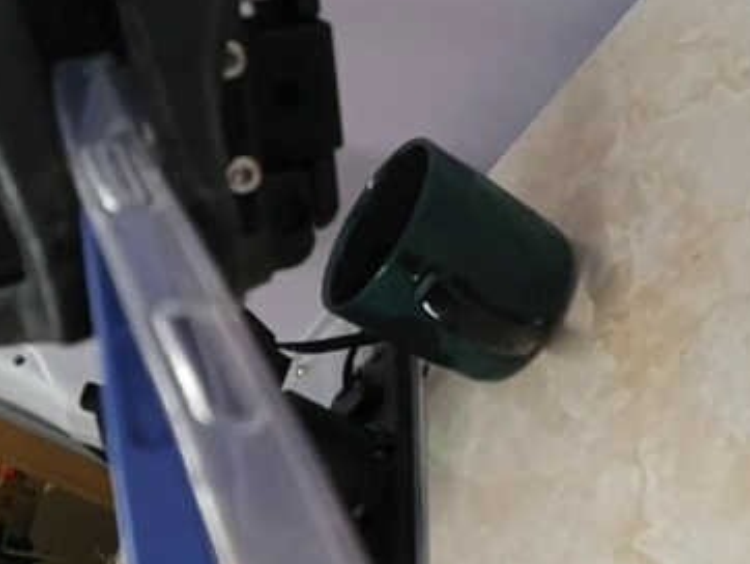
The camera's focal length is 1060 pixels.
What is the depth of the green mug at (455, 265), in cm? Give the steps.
True size ≈ 8.2 cm
Endpoints: (405, 348), (501, 189)
Size in pixels = √((501 - 405)² + (348 - 189)²) = 186 px
Distance from the camera = focal length × true size / size in pixels = 1060 × 8.2 / 186 = 46.7 cm
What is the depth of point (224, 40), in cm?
15.6
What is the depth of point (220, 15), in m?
0.16
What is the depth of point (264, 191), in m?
0.20
